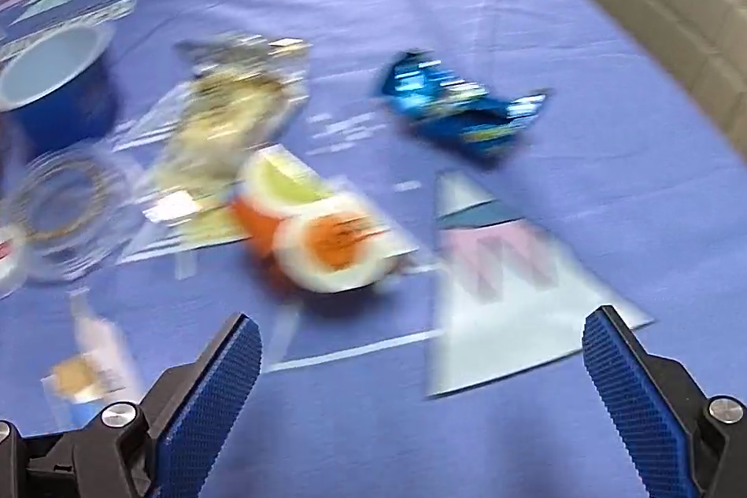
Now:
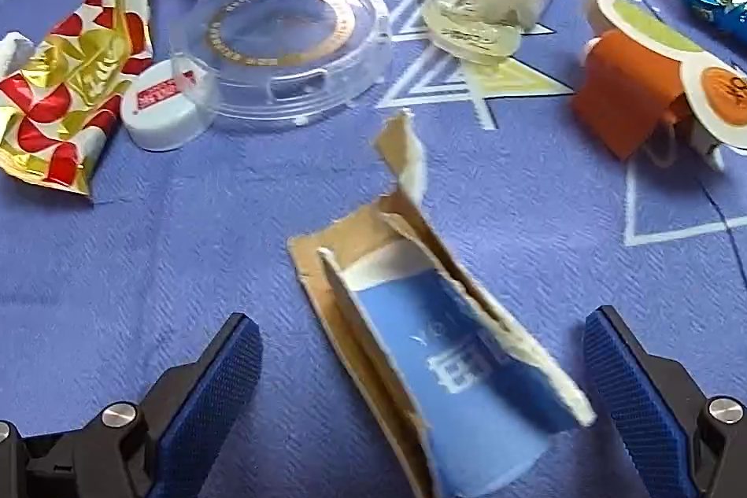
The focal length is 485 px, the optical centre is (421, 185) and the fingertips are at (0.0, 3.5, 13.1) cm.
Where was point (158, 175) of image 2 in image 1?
out of view
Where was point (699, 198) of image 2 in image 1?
[356, 323]
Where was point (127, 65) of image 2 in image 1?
out of view
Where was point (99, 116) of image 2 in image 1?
out of view
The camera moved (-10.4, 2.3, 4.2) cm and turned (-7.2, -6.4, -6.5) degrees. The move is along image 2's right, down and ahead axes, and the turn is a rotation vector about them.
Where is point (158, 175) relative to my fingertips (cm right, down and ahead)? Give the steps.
Match in image 1: out of view, so can't triangulate
Depth ≈ 14.9 cm
Right of the camera ≈ -9.0 cm
Down from the camera ≈ -0.3 cm
Offset = (right, down, depth) - fingertips = (-9.0, -0.3, 14.9) - (0.0, 3.5, 13.1) = (-9.0, -3.8, 1.8) cm
Between the fingers? no
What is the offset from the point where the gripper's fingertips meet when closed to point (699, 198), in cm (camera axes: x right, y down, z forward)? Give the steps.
Match in image 1: (356, 323)
Lens distortion: too large to triangulate
Depth ≈ 14.3 cm
Right of the camera ≈ 9.3 cm
Down from the camera ≈ 0.4 cm
Offset = (right, down, depth) - fingertips = (9.3, 0.4, 14.3) - (0.0, 3.5, 13.1) = (9.3, -3.1, 1.2) cm
Between the fingers? no
